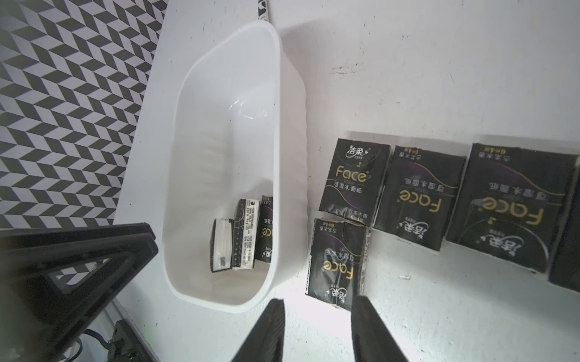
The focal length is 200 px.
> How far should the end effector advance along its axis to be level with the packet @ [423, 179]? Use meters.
0.063m
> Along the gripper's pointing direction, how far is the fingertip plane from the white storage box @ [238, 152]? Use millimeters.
188mm
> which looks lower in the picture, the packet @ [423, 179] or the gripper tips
The gripper tips
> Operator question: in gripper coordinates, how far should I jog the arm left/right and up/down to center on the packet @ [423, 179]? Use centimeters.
Right: 7.8cm; up: 3.1cm
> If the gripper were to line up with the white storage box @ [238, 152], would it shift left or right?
Left
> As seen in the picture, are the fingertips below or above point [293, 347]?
Above
